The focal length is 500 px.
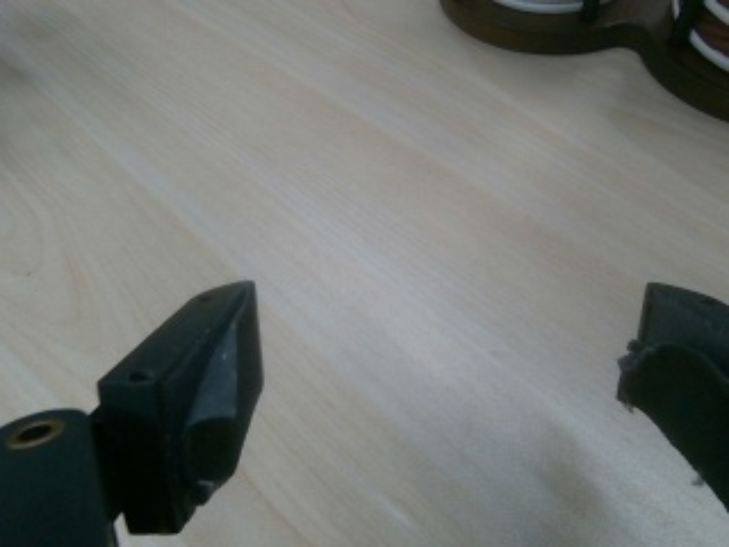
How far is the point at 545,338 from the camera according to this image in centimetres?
14.3

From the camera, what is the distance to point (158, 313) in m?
0.17

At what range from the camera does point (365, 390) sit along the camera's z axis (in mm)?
142

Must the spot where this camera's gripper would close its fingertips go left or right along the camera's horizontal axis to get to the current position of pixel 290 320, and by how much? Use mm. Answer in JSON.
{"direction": "left", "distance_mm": 40}

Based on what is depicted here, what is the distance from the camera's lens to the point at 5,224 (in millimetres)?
198

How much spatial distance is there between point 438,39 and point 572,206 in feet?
0.37

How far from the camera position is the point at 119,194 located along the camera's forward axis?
0.20 meters

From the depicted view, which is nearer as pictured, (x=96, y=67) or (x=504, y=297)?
(x=504, y=297)

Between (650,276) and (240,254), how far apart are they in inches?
5.32

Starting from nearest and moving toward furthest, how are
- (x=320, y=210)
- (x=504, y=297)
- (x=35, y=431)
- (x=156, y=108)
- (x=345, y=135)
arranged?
(x=35, y=431), (x=504, y=297), (x=320, y=210), (x=345, y=135), (x=156, y=108)

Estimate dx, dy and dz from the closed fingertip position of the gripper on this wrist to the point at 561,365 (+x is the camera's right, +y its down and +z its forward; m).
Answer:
(0.039, 0.020, 0.026)

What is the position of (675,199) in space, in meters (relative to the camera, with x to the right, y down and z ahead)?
(0.108, -0.026, 0.164)

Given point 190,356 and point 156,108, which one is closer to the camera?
point 190,356

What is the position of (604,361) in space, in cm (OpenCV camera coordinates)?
(6.9, 2.5, 13.6)

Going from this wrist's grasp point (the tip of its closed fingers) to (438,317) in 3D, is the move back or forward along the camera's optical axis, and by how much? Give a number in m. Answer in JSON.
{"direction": "forward", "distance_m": 0.040}

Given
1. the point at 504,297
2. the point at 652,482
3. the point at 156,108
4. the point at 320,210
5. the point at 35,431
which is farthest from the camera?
the point at 156,108

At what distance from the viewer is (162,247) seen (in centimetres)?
18.1

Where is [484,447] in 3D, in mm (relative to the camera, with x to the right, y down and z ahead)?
(32, 46, 128)

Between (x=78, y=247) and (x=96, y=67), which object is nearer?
(x=78, y=247)

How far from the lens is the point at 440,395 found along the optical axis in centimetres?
13.8

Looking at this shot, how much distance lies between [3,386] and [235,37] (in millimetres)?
184

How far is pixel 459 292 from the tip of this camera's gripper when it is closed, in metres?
0.05

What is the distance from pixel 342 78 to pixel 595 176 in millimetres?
118

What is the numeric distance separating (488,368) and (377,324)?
0.118 feet

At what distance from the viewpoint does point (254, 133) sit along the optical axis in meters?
0.21

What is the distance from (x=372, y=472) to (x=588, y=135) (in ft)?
0.48

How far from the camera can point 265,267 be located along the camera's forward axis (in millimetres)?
170
